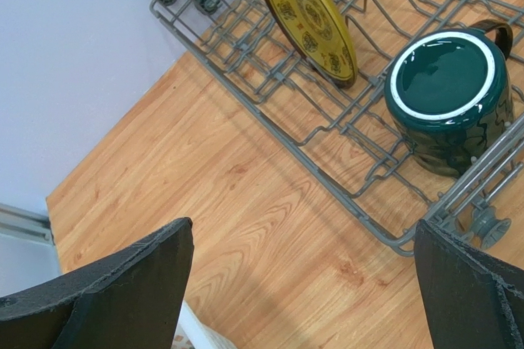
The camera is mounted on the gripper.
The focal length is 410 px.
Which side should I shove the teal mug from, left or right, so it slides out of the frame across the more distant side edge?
Right.
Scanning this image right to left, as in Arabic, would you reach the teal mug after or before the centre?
Before.
